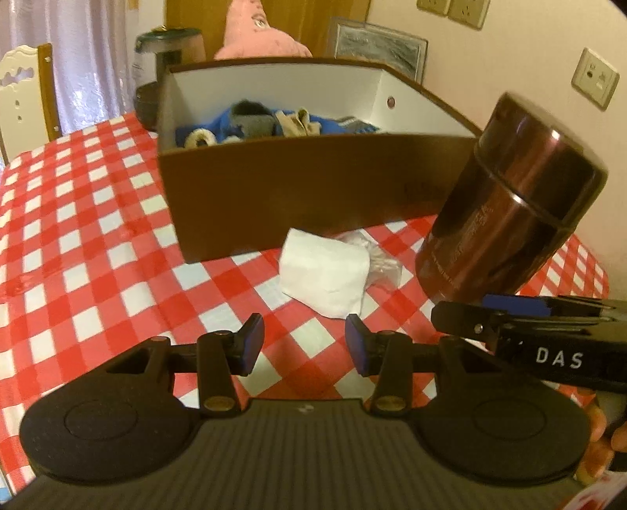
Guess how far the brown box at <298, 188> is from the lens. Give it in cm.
23.1
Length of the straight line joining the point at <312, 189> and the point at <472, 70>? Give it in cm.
52.2
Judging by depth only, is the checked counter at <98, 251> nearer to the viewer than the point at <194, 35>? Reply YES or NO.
YES
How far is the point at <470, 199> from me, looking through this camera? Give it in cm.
20.1
